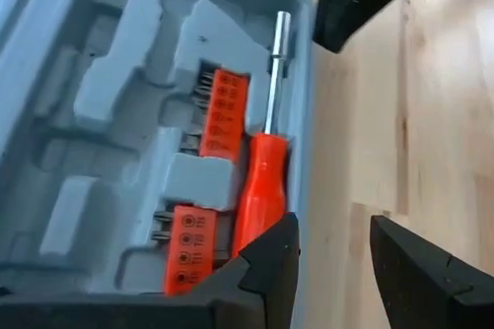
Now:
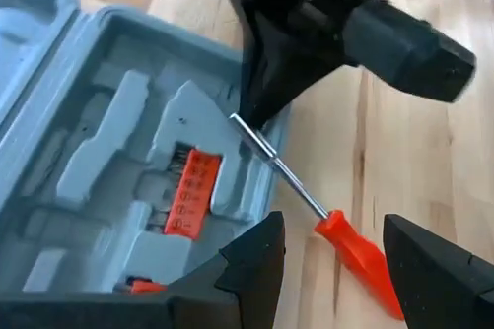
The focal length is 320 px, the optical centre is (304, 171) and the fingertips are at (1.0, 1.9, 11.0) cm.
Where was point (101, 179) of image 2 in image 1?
[122, 99]
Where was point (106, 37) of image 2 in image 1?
out of view
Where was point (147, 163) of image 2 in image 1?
[169, 85]
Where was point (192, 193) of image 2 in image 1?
[224, 114]
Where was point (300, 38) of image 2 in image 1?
out of view
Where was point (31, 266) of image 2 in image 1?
[55, 198]
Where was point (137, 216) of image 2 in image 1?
[165, 144]
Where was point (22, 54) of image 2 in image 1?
out of view
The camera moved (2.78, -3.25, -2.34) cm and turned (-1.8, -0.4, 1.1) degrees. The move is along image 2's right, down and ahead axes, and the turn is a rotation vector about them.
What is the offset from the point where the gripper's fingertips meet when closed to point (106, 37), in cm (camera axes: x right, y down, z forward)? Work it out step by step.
Same point in image 1: out of view, so can't triangulate
Depth by eye ≈ 18.5 cm
Right of the camera ≈ -11.6 cm
Down from the camera ≈ -7.8 cm
From the fingertips = (right, down, depth) − fingertips = (-11.6, -7.8, 18.5) − (1.0, 1.9, 11.0) = (-12.6, -9.7, 7.5) cm
Is that point where the fingertips would close? no
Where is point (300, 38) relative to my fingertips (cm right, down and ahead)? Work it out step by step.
Same point in image 1: out of view, so can't triangulate
Depth by eye ≈ 15.9 cm
Right of the camera = (x − centre x) × depth ÷ focal length = (300 − 304) × 15.9 ÷ 320 = -0.2 cm
Down from the camera = (y − centre y) × depth ÷ focal length = (38 − 171) × 15.9 ÷ 320 = -6.6 cm
From the fingertips = (right, down, depth) − fingertips = (-0.2, -6.6, 15.9) − (1.0, 1.9, 11.0) = (-1.2, -8.5, 4.9) cm
Is that point where the fingertips would close? no
